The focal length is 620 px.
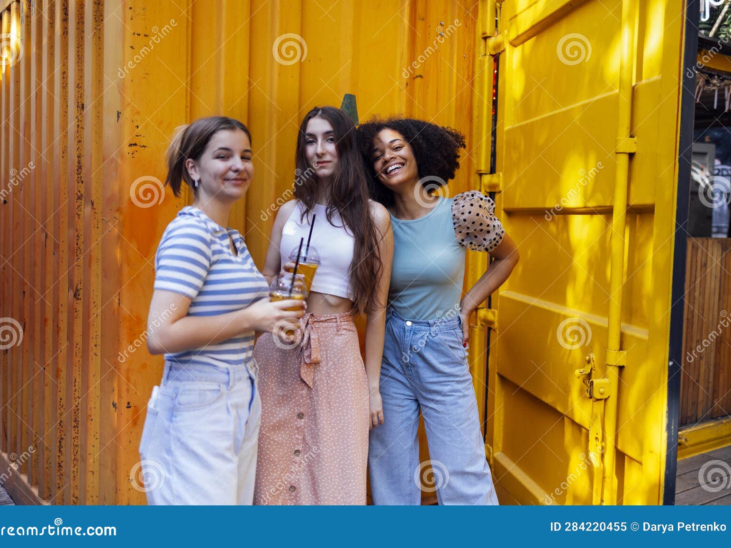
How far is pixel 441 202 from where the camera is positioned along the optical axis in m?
2.31

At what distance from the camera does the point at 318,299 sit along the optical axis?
2077 millimetres

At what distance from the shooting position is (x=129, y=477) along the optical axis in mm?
2251

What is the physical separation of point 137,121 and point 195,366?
103cm

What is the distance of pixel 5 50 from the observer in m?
3.49

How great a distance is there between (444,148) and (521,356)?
0.96m

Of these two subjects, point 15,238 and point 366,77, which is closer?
point 366,77

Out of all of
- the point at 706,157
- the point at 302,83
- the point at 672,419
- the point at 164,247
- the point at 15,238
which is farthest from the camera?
the point at 706,157

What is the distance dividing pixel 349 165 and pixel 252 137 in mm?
509

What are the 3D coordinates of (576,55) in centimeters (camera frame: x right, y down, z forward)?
(81, -83, 235)

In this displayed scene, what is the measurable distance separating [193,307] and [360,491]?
0.90 meters

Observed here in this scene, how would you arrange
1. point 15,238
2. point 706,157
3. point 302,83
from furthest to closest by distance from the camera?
1. point 706,157
2. point 15,238
3. point 302,83

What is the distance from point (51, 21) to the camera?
2.78m

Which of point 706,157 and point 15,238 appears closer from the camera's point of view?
point 15,238

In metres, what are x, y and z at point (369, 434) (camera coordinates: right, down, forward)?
(0.02, 0.61, 2.34)

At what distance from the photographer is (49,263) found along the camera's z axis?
2.82 metres

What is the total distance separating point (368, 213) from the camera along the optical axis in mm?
2088

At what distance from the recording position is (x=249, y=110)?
94.1 inches

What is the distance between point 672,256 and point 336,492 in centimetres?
131

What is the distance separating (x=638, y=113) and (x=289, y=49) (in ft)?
4.32

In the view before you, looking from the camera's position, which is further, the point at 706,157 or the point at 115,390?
the point at 706,157

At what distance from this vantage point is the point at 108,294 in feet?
7.41

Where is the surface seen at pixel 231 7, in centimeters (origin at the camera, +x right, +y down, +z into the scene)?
(-50, -100, 232)
